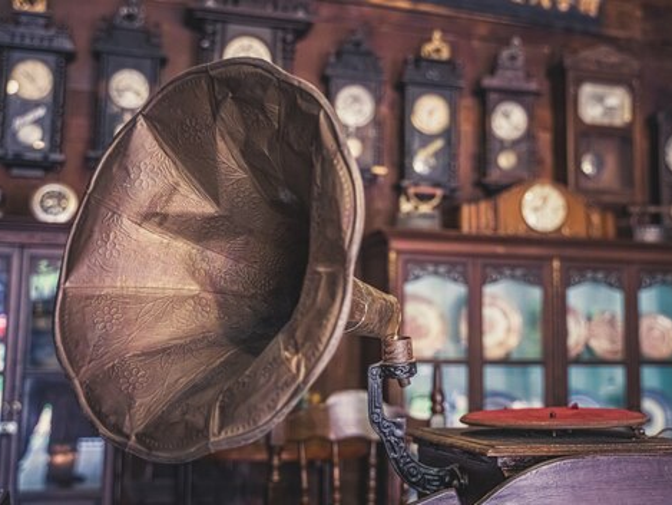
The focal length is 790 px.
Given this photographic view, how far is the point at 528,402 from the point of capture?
3.38m

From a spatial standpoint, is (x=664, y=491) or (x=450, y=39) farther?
(x=450, y=39)

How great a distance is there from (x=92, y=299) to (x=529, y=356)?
2357 millimetres

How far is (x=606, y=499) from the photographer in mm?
1253

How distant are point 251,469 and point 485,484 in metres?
2.30

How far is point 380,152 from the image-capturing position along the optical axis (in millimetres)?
3631

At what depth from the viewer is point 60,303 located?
142 cm

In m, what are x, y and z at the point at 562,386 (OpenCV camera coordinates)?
(0.98, 0.58, 3.38)

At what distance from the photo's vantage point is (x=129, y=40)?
3.42 metres

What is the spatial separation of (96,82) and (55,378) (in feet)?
4.26

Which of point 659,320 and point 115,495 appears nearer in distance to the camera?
point 115,495

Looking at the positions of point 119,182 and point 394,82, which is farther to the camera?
point 394,82

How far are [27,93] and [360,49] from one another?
1459 millimetres

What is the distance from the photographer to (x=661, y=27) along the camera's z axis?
420cm

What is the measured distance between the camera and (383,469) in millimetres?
3250

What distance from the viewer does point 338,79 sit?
361 cm

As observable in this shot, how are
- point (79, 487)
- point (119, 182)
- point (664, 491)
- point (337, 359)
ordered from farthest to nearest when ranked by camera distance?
point (337, 359) > point (79, 487) > point (119, 182) > point (664, 491)

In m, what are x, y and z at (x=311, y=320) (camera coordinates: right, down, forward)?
(-0.03, 0.10, 1.13)

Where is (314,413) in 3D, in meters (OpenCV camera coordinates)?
(-0.08, 0.58, 2.84)

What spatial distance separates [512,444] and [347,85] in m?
2.55

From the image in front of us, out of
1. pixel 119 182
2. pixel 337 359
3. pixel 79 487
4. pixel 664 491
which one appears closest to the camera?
pixel 664 491

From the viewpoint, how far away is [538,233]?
11.6ft

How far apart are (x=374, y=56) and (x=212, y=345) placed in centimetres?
243
